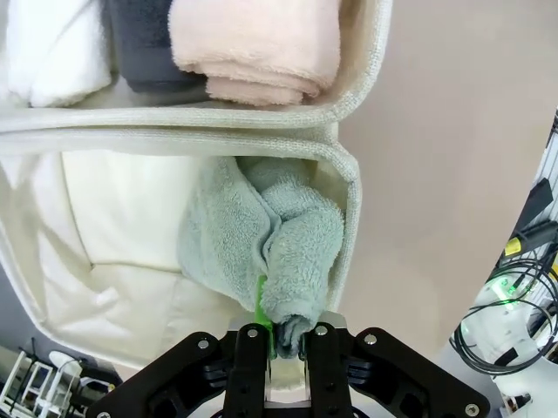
How far back from the lens is point (328, 189)? 0.159 metres
How far does point (271, 192) sit from point (282, 57)? 0.066 metres
Looking at this photo, what's the depth of point (330, 17)? 0.131 metres
Report the depth value at point (120, 303). 0.300 metres
Give me the depth of point (271, 192). 0.158 metres
